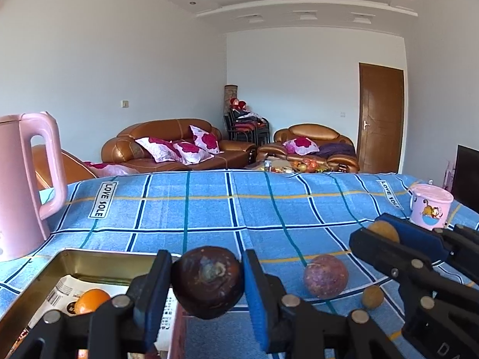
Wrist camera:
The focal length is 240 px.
Q: Measure the width of the dark brown round fruit at <208, 282> from the image. I need it in centimeters.
A: 3.6
Q: Distance from the small tan fruit at <373, 296> to the pink tin box at <89, 268>? I need it in centimeters.
A: 31.8
Q: Which is the more distant of the small tan fruit at <373, 296> and the dark brown round fruit at <208, 282>?
A: small tan fruit
Q: Identify the one closer to the camera: the reddish purple fruit at <325, 276> or the pink tin box.
A: reddish purple fruit
Q: What is the distance between the camera and the pink kettle? I need it in centimeters.
A: 25.9
